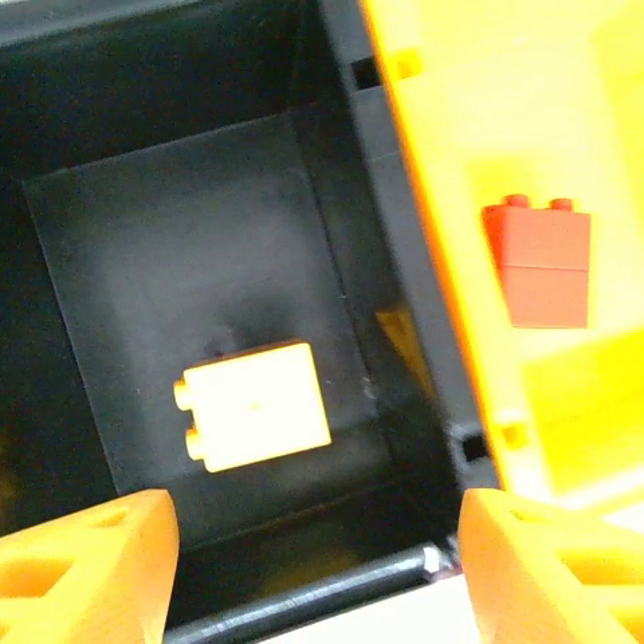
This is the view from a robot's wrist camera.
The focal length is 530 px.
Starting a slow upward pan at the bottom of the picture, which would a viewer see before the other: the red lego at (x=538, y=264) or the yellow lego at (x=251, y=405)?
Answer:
The yellow lego
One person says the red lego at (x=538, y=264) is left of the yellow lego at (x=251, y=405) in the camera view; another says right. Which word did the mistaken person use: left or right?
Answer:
Left
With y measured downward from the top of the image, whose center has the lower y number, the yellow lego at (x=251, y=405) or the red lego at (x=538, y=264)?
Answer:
The red lego
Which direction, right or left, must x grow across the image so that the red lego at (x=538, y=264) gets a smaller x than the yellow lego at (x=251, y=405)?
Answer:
Left
